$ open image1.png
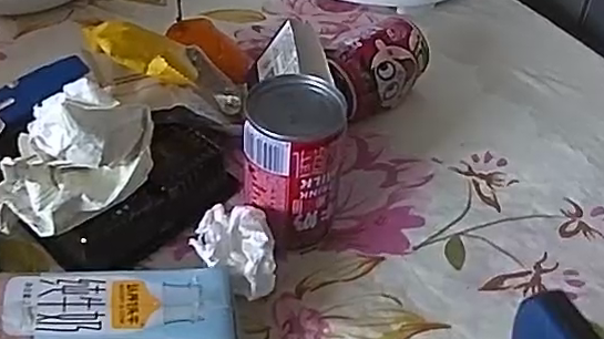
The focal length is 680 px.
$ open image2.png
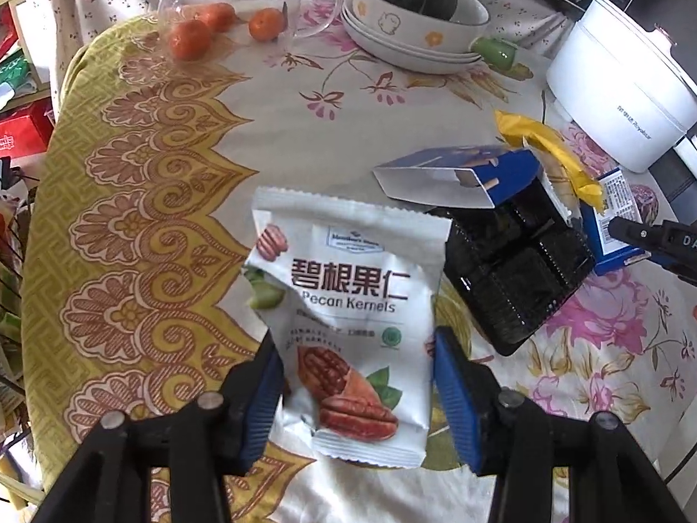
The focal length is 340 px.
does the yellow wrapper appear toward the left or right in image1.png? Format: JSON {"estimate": "left"}
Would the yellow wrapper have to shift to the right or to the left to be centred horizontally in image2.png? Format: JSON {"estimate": "left"}
